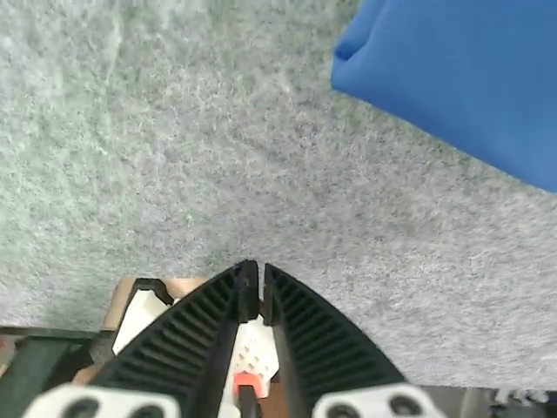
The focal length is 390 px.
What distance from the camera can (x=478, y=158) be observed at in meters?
0.141

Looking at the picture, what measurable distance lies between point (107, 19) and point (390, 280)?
0.188 metres

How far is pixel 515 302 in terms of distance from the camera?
8.83 inches

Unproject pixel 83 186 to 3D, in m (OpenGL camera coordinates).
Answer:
(-0.107, 0.012, -0.206)

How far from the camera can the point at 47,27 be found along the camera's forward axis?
0.537 ft

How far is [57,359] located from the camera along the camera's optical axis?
0.270 meters

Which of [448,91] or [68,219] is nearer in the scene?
[448,91]

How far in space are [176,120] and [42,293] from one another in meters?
0.163

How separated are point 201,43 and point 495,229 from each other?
0.541 ft

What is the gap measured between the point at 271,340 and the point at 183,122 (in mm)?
140

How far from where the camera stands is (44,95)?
0.591 feet

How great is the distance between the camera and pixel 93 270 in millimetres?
239

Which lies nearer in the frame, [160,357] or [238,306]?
[160,357]

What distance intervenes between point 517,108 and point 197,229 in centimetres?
15.8

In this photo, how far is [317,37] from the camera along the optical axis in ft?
0.513

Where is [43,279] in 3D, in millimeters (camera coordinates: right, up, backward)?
(-154, -44, -248)

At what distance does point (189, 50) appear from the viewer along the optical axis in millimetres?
164

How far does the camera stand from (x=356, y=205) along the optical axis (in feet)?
0.647

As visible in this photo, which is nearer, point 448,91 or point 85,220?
point 448,91

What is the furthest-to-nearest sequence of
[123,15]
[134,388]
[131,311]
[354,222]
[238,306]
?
[131,311]
[354,222]
[123,15]
[238,306]
[134,388]

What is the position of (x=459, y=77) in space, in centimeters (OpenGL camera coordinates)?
(5.3, 4.0, -12.1)

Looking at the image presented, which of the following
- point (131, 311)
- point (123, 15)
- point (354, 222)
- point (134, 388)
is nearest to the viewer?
point (134, 388)

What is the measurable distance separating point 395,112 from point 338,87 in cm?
2.1
